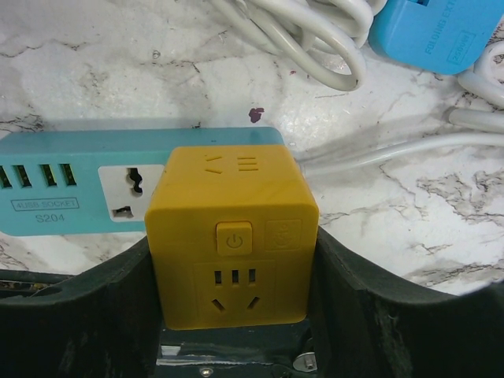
(1) What gripper opening do I need for the yellow cube adapter at (231, 216) (m)? Leave out the unit.
Solution: 0.06
(2) How far does the camera sit from the teal power strip at (68, 181) (m)? Leave out the unit.
Solution: 0.16
